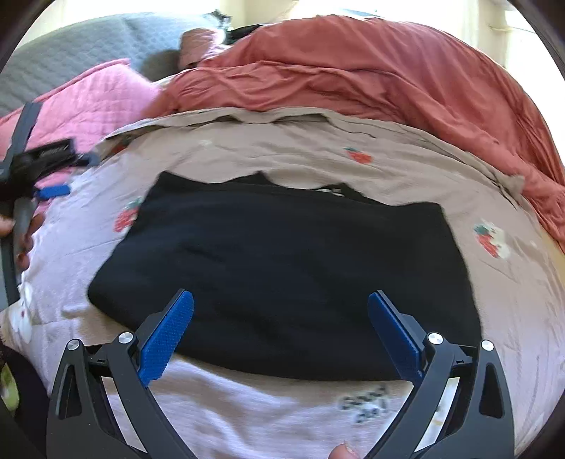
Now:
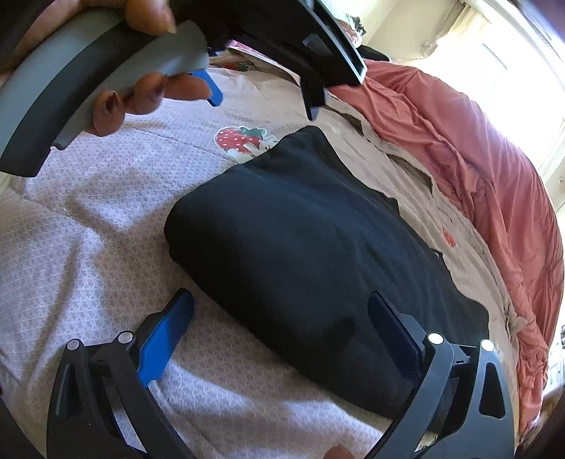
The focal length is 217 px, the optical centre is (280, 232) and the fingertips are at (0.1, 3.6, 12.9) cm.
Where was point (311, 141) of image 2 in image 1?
[162, 187]
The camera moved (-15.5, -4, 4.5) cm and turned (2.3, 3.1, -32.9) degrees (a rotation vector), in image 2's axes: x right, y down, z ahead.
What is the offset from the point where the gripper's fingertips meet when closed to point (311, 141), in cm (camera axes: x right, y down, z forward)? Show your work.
Match in image 1: (162, 187)
Lens distortion: too large to triangulate
Depth: about 21.7 cm
Right of the camera: about 3.3 cm
Down from the camera: about -9.7 cm
Offset = (right, down, depth) - fingertips = (3.3, -9.7, 21.7) - (0.1, 3.6, 12.9) = (3.2, -13.3, 8.8) cm
Between the fingers? no
